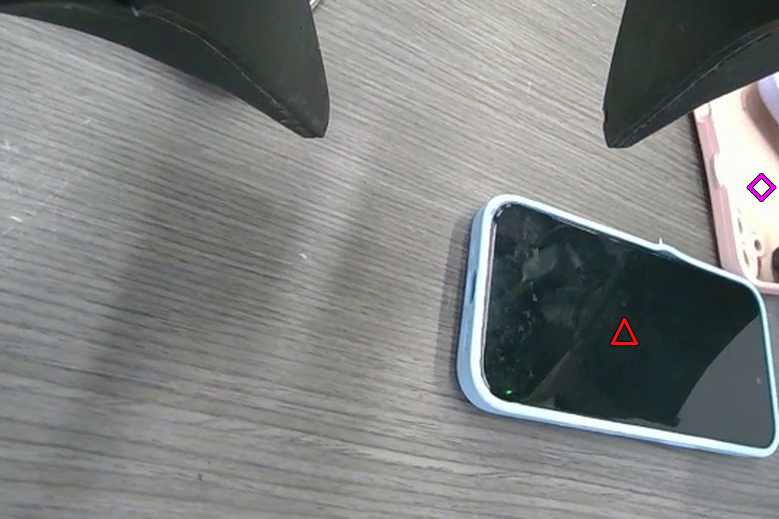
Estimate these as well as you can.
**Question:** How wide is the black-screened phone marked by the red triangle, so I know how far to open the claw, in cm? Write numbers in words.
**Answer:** Eight centimetres

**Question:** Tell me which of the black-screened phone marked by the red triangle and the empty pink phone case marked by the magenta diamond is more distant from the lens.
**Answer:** The empty pink phone case

